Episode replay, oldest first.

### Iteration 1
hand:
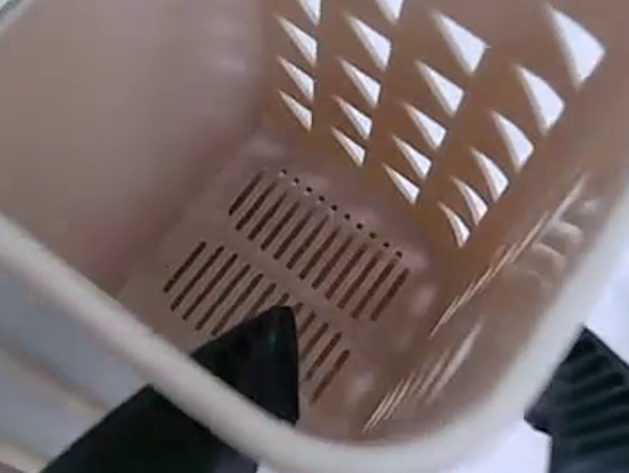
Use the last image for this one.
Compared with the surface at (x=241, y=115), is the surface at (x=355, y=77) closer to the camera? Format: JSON {"answer": true}
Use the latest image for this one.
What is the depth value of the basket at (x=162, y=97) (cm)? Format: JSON {"answer_cm": 19.8}

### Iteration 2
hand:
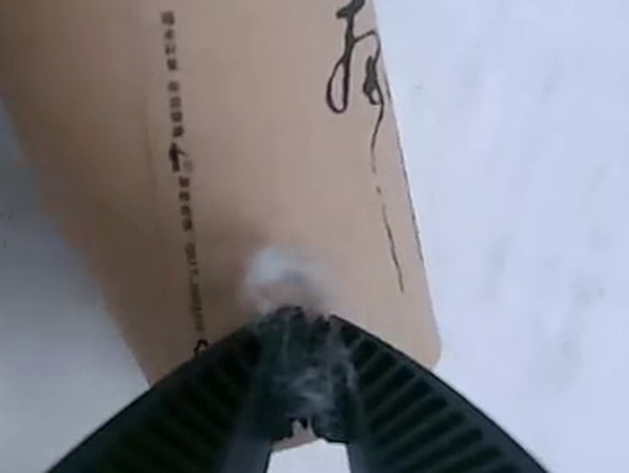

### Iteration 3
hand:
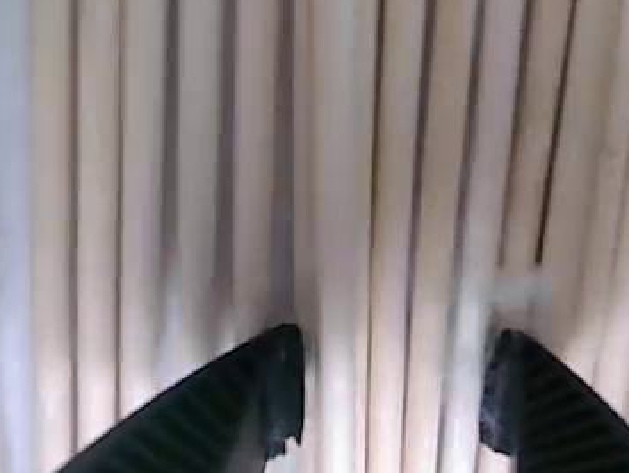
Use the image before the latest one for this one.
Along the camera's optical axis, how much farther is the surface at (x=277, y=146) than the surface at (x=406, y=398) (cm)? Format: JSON {"answer_cm": 2.4}
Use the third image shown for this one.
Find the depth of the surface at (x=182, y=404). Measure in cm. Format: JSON {"answer_cm": 10.9}

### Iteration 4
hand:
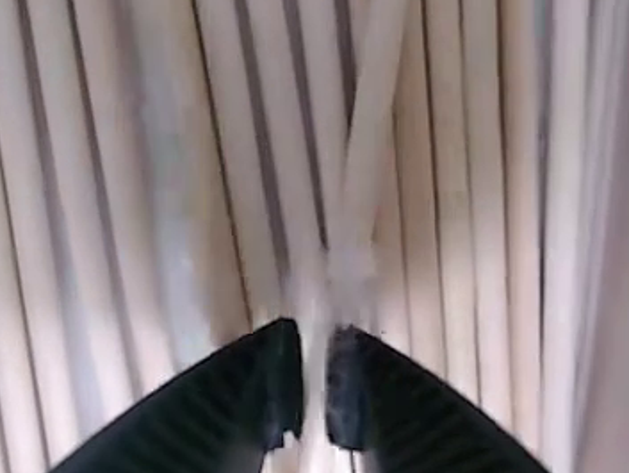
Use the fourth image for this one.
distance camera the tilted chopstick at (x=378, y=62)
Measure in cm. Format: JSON {"answer_cm": 12.9}
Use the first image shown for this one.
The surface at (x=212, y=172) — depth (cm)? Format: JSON {"answer_cm": 24.5}
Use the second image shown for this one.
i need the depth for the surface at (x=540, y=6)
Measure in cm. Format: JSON {"answer_cm": 19.9}
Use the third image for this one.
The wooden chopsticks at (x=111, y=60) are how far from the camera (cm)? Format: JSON {"answer_cm": 11.1}
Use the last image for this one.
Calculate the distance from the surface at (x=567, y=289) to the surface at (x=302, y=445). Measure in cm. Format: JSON {"answer_cm": 5.6}
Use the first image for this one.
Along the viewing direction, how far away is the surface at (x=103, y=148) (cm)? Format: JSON {"answer_cm": 19.3}
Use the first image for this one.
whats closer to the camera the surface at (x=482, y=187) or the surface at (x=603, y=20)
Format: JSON {"answer": "surface at (x=603, y=20)"}
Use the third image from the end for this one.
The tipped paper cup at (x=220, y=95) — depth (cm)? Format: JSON {"answer_cm": 13.0}
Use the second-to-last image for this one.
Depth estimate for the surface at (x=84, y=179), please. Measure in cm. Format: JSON {"answer_cm": 11.7}
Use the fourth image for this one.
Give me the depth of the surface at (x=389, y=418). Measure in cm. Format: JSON {"answer_cm": 10.9}
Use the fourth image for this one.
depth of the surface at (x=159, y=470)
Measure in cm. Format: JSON {"answer_cm": 9.8}
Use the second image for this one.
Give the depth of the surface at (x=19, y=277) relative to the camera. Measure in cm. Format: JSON {"answer_cm": 17.3}
